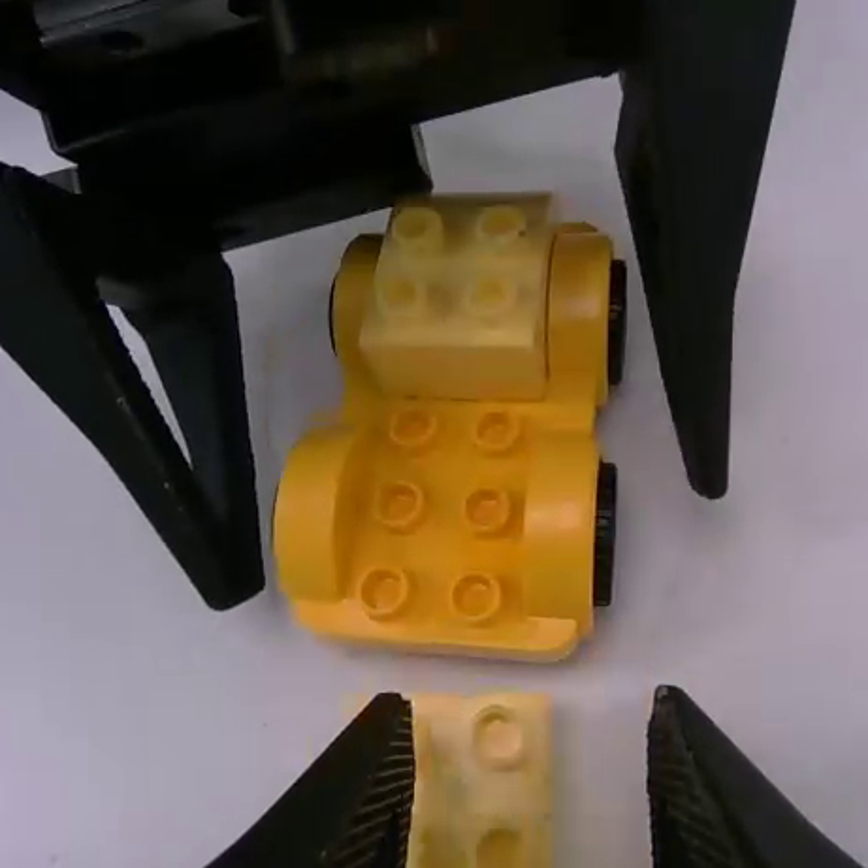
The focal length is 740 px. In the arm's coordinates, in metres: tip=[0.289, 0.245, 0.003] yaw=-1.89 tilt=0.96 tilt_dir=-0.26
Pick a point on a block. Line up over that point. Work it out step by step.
Block: at (481, 748)
Where the gripper would land: (545, 756)
Error right in the image: about -0.010 m
Error up in the image: about 0.001 m
Image right, in the arm's axes = (cos(yaw), sin(yaw)) = (cos(-1.89), sin(-1.89)) = (-0.314, -0.949)
Image up, in the arm's axes = (-sin(yaw), cos(yaw)) = (0.949, -0.314)
Move = error right * image right + error up * image up = -0.010 * (-0.314, -0.949) + 0.001 * (0.949, -0.314) = (0.004, 0.009) m
Goal = tip + move = (0.289, 0.245) + (0.004, 0.009) = (0.293, 0.254) m
Distance to move = sqrt(0.004^2 + 0.009^2) = 0.010 m
Lined up to begin with (within 0.02 m)? 0.010 < 0.02, so yes
